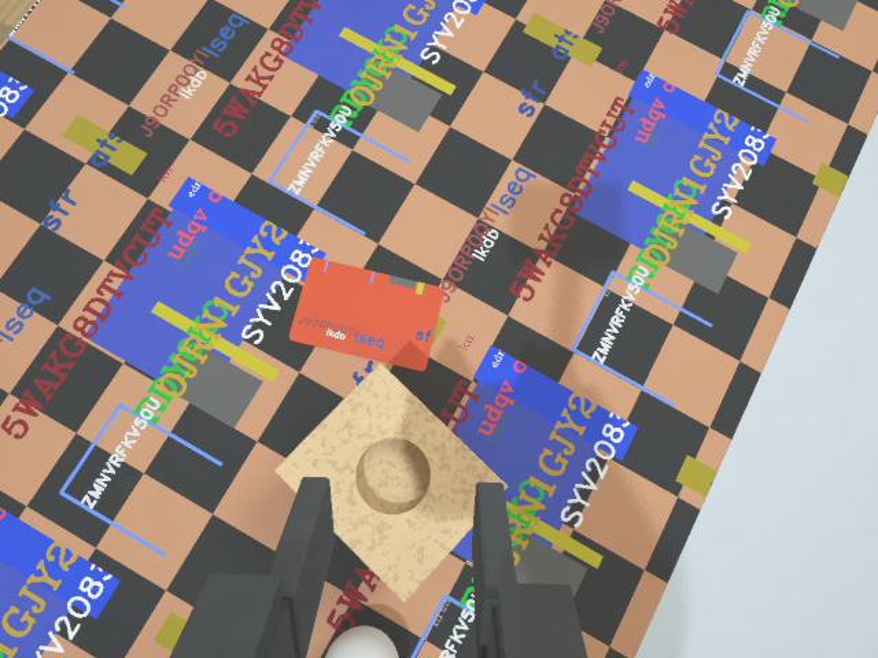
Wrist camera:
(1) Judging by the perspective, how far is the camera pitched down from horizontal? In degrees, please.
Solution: 80
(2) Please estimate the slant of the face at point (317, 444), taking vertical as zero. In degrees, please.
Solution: 90
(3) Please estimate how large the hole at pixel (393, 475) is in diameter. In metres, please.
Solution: 0.036
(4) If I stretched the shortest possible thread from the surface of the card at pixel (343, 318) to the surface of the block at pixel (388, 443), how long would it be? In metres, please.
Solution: 0.006
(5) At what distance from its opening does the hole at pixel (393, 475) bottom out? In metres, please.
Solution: 0.012
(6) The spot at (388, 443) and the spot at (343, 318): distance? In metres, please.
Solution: 0.093
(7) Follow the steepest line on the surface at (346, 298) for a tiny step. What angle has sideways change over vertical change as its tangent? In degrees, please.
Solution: 90
